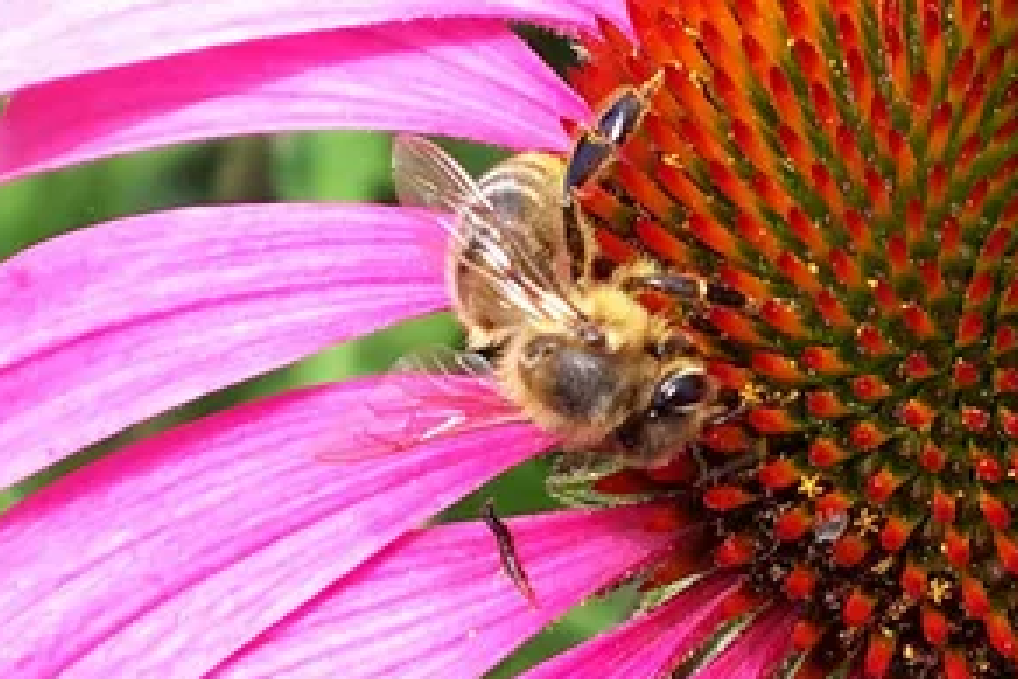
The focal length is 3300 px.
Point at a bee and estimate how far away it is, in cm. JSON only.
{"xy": [564, 299], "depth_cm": 11.9}
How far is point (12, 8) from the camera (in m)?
0.12
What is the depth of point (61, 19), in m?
0.12
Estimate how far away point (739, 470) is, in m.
0.12
